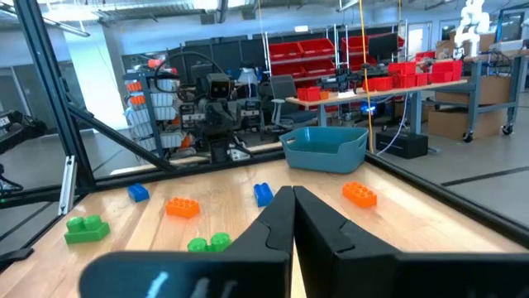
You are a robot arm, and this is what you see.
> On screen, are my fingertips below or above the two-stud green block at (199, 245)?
Above.
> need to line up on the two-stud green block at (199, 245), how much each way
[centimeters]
Left by 10.0 cm / down by 19.1 cm.
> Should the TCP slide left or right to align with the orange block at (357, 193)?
Right.
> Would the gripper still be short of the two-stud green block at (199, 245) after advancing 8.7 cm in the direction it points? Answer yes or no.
Yes.
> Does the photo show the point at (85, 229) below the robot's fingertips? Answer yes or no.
Yes.
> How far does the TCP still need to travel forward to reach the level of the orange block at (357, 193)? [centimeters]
32.8 cm.
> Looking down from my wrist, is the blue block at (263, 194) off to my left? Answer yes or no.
Yes.
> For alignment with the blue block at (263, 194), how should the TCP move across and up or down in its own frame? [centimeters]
Left by 1.6 cm / down by 20.6 cm.
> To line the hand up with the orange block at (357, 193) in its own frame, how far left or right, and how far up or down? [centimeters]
Right by 15.4 cm / down by 18.5 cm.
